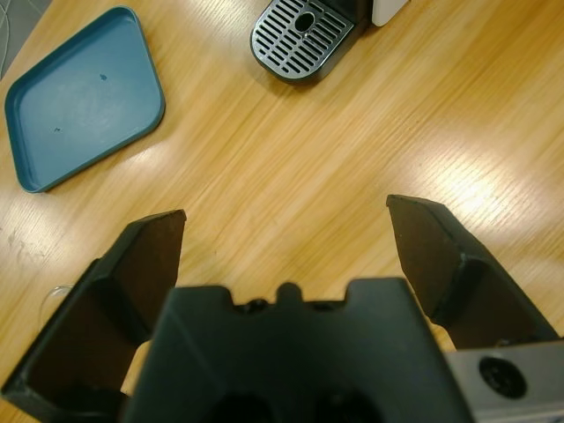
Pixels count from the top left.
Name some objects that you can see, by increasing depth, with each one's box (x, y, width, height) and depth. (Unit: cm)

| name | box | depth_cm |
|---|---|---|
| black coffee machine | [251, 0, 156, 83] | 24.4 |
| blue plastic tray | [5, 7, 160, 185] | 32.2 |

